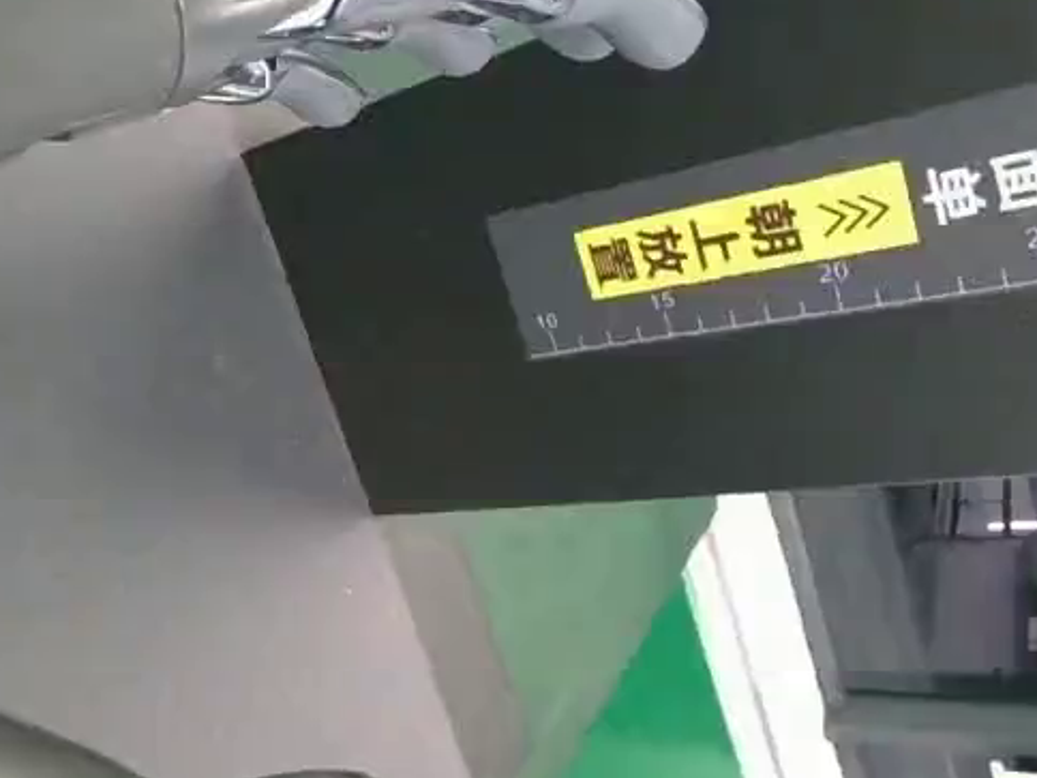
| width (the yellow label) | 0.9 in |
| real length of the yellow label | 3.6 in |
